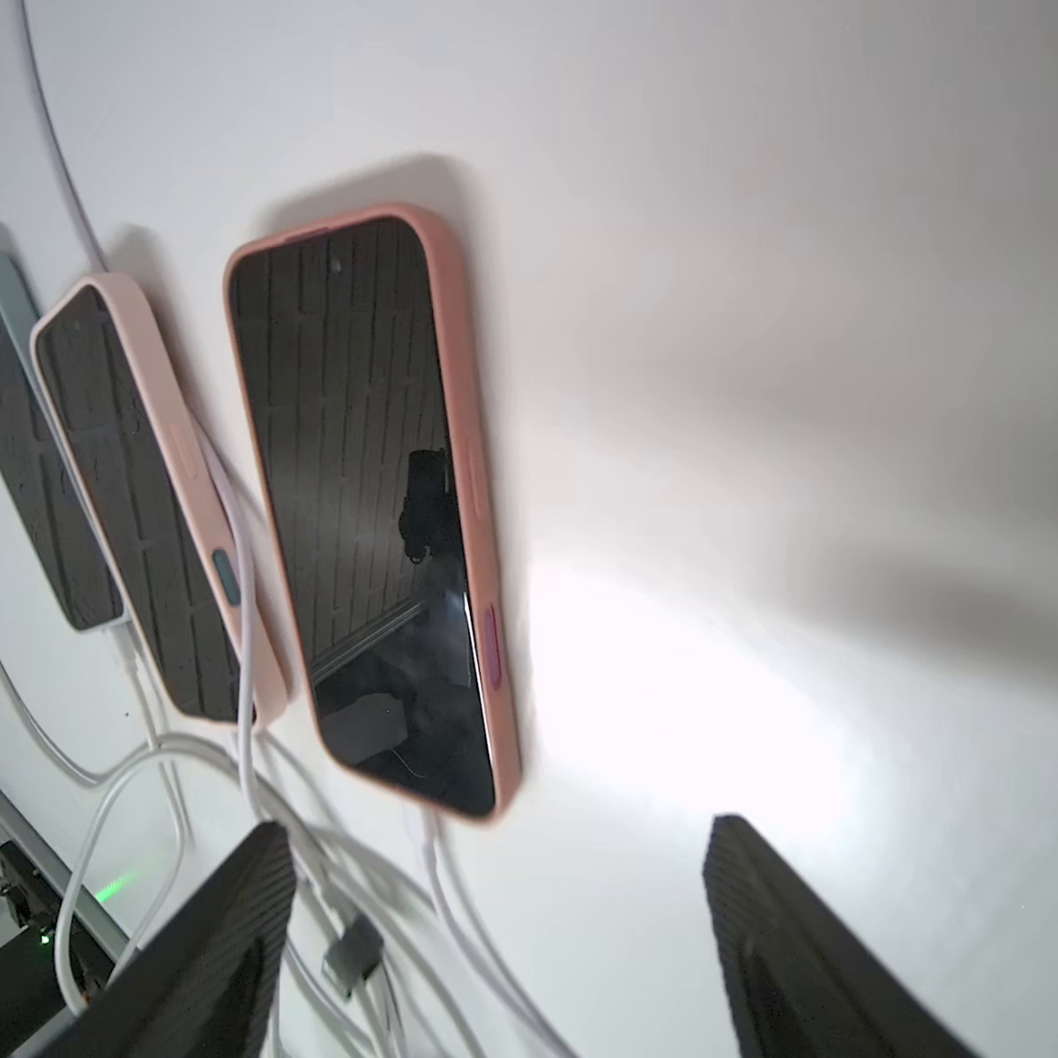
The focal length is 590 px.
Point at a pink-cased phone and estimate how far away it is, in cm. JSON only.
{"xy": [365, 515], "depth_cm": 15.4}
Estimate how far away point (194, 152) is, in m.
0.17
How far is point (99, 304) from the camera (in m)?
0.19
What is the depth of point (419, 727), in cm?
16.6
